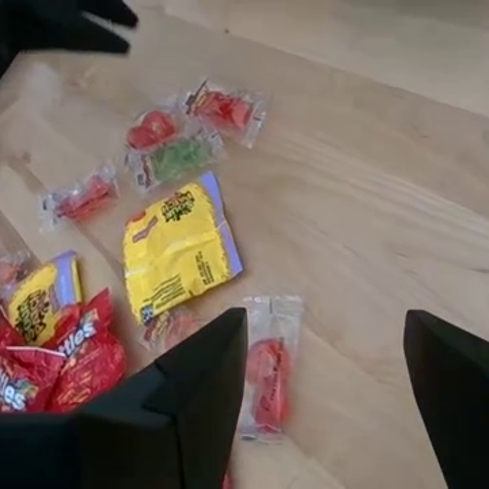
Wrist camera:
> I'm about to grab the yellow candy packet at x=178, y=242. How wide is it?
About 76 millimeters
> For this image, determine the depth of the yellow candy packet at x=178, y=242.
About 276 millimeters
